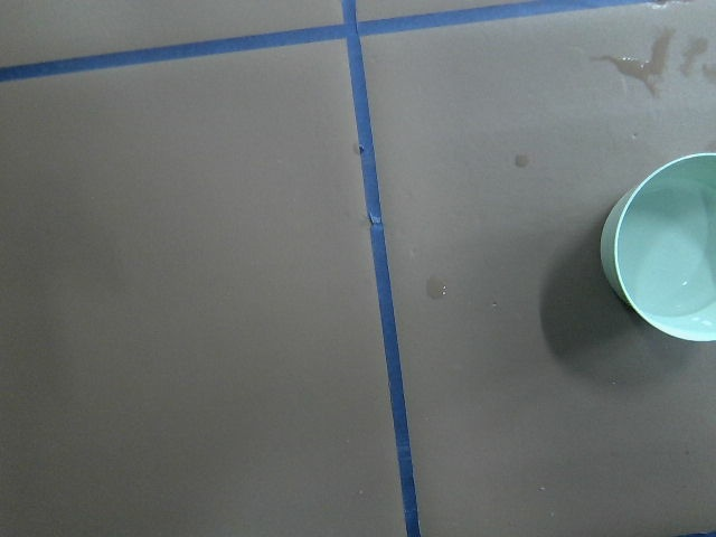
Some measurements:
1. Less than 150 mm from the camera: is that where the point at (413, 337) is?
A) No B) Yes
A
2. Tell me how far it is between the point at (309, 509) and the point at (31, 56).
A) 370 mm B) 792 mm
A
3. Estimate the true distance between the point at (612, 67) and the point at (695, 95).
A) 62 mm B) 25 mm C) 40 mm
A
4. Please tell me the depth of the point at (31, 56) as seen from the camera.
A) 628 mm B) 354 mm
B
5. What's the z-distance of the point at (172, 160) from the camera?
A) 1224 mm B) 2260 mm C) 663 mm D) 359 mm
D
6. Find the distance between the point at (612, 67) and the camera.
A) 167 mm B) 361 mm
B
7. Is the point at (518, 495) at less than 800 mm from the camera?
A) Yes B) No
A
8. Measure how far the point at (172, 160) and the point at (413, 337) are from each other.
A) 208 mm B) 440 mm
A
